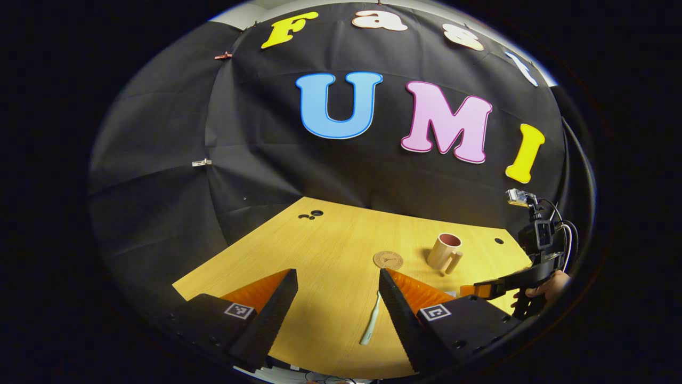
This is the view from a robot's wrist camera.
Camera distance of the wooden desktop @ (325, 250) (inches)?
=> 18.5 inches.
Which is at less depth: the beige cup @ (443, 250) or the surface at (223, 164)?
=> The beige cup @ (443, 250).
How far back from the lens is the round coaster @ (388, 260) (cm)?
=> 44.8 centimetres.
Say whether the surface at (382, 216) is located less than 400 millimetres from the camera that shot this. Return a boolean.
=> False
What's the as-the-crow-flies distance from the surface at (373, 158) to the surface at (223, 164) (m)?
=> 0.664 metres.
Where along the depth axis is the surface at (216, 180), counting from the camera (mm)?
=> 637 millimetres.
